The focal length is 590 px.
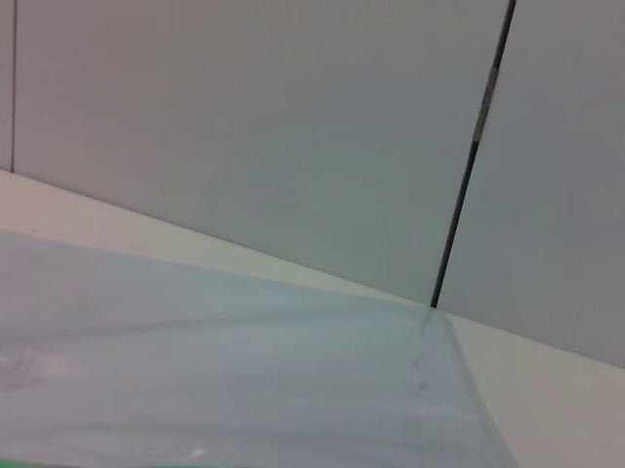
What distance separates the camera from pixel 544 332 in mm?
394

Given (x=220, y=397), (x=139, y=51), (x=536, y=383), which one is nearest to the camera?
(x=220, y=397)

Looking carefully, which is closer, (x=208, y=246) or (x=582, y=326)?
(x=582, y=326)

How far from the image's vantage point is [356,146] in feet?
1.35

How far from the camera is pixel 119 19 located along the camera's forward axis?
1.536 feet

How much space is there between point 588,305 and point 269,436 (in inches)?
8.86

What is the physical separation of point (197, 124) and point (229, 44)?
2.69 inches

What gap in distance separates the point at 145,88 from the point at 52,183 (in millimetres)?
149

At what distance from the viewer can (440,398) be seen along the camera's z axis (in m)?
0.32

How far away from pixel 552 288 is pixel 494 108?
0.395 feet

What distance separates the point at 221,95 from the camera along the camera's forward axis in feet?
1.47

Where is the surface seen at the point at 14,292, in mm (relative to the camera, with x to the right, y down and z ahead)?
(-181, 34, 355)

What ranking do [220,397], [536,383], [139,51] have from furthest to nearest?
[139,51], [536,383], [220,397]

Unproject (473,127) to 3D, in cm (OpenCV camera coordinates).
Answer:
(9.7, -6.8, 37.5)

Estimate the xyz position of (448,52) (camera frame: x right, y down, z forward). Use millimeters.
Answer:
(80, -114, 368)

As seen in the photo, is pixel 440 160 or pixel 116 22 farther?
pixel 116 22

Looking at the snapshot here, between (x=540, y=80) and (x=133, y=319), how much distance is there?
27.6 cm

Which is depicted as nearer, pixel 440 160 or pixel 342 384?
pixel 342 384

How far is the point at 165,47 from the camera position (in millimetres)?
457

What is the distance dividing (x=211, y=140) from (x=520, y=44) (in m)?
0.23

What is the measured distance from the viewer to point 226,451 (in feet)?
0.83

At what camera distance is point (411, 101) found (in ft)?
1.27

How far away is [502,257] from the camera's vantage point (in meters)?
0.39
